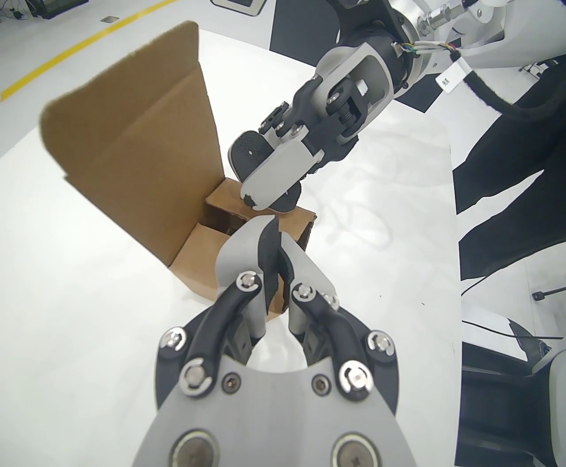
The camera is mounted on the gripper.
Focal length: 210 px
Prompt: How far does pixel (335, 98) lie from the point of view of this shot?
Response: About 11.1 centimeters.

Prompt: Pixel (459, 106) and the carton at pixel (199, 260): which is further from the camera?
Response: Pixel (459, 106) is deeper.

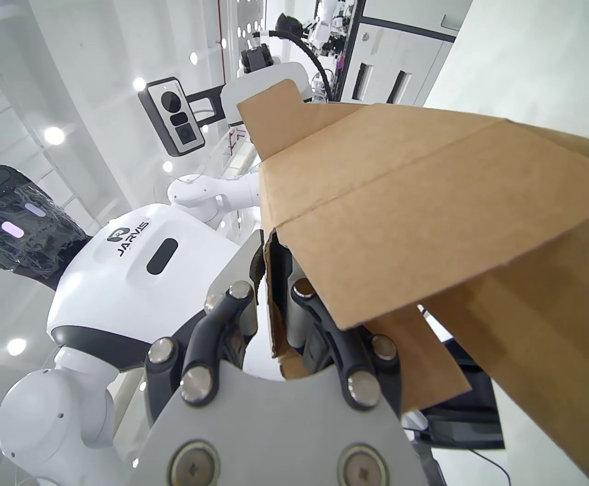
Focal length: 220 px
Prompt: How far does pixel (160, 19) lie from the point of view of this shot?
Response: About 344.2 centimeters.

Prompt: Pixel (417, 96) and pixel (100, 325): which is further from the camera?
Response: Pixel (417, 96) is deeper.

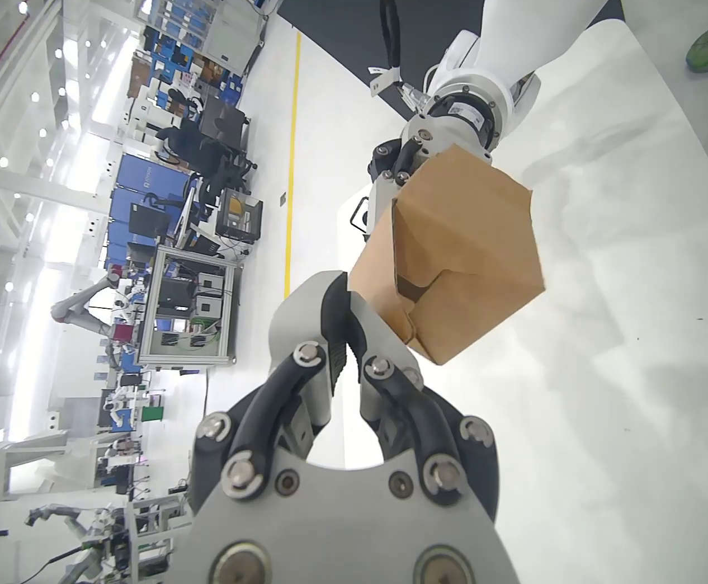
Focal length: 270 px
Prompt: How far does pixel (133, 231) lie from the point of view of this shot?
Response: About 262.8 centimeters.

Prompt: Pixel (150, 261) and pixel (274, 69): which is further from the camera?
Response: Pixel (274, 69) is deeper.

